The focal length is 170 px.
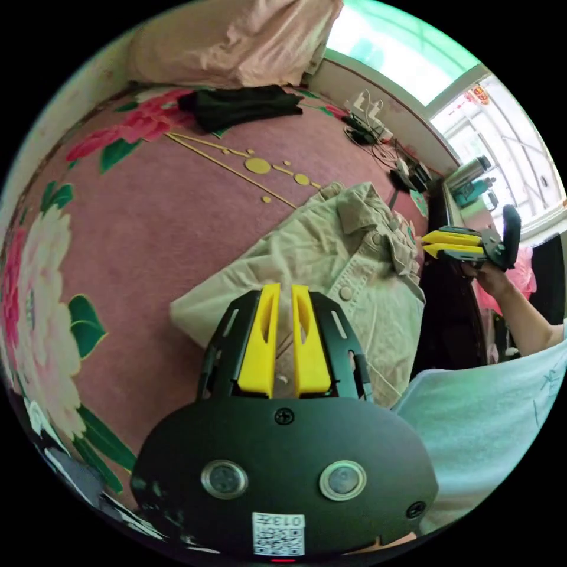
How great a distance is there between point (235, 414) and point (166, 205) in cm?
32.3

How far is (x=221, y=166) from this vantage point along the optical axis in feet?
0.881

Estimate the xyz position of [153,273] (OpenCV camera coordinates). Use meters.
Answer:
(-0.199, -0.022, 0.201)

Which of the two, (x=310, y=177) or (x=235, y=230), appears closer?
(x=235, y=230)

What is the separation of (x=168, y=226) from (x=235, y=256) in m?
0.128

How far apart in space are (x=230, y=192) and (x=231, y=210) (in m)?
0.043

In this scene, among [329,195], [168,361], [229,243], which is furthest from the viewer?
[329,195]

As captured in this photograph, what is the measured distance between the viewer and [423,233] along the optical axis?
1.550 feet

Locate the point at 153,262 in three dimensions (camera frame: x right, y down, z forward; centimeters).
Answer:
(-20.4, -3.9, 20.3)

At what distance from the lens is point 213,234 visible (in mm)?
239

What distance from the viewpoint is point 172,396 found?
0.169m

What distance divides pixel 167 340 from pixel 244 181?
0.302 m

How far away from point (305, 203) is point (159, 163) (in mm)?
335

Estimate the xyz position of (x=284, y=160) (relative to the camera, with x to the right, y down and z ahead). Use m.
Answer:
(-0.007, -0.291, 0.315)

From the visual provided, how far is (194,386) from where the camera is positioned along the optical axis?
0.600 feet

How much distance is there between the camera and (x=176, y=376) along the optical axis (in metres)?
0.179

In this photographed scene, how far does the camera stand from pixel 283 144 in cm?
32.8

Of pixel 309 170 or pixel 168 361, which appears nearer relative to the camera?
pixel 168 361

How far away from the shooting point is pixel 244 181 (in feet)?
0.903

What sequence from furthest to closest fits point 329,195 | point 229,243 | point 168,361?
point 329,195, point 229,243, point 168,361

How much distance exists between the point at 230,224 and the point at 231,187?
85 mm

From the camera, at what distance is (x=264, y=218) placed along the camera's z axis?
27.0 centimetres

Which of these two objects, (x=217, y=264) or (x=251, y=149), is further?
(x=251, y=149)
